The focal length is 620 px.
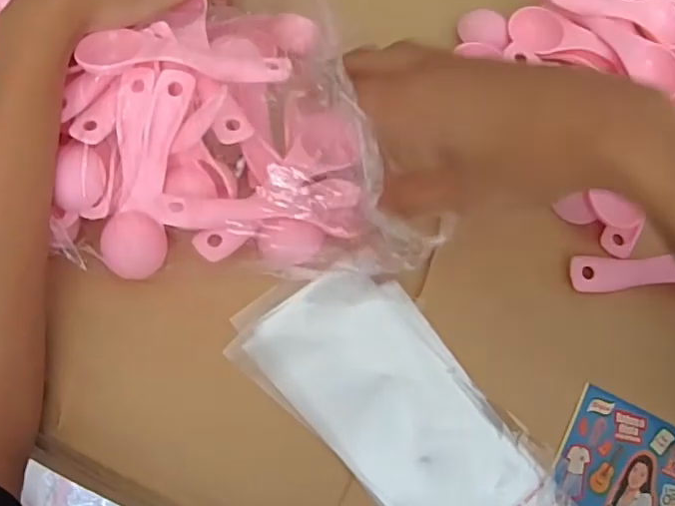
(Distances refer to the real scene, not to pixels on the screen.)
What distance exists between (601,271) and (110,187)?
10.71 inches

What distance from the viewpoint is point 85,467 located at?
0.293 metres

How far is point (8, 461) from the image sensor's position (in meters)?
0.260

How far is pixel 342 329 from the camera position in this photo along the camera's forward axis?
0.311 metres

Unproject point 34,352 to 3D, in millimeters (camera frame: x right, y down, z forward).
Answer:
(-150, 49, 276)

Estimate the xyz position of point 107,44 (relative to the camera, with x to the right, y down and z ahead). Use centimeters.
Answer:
(-11.6, -11.1, 29.1)

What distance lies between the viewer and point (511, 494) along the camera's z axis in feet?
0.908

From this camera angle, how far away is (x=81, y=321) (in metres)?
0.317

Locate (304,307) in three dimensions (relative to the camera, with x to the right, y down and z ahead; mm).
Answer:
(-17, 28, 319)

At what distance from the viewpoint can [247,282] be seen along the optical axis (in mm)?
325

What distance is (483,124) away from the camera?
0.228m

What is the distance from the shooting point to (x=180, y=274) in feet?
1.074

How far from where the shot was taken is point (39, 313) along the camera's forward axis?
282 millimetres
